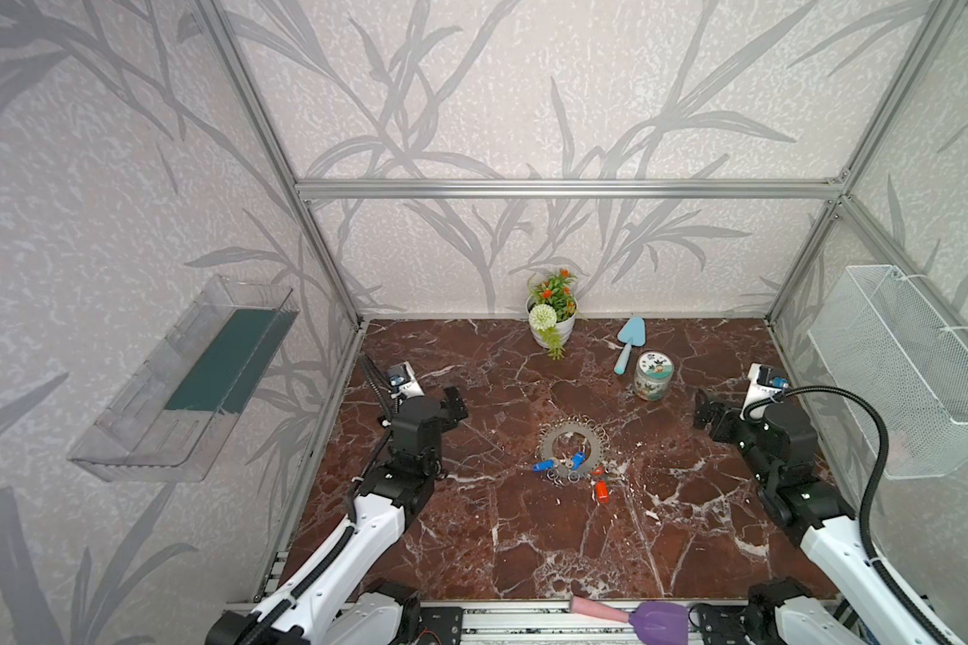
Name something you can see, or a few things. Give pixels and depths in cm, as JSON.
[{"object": "blue tagged key", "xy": [578, 460], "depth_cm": 95.8}, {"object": "potted artificial flowers", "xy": [551, 306], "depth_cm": 105.1}, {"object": "teal toy trowel", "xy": [633, 332], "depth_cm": 119.4}]
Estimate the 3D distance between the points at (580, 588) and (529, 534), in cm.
13.6
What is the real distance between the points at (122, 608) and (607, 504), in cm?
76.0
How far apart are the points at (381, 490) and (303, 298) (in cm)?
66.7
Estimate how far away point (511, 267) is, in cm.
116.9
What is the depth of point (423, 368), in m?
1.131
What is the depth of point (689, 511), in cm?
89.2
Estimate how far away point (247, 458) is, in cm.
84.8
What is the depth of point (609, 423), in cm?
102.7
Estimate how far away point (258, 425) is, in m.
0.880
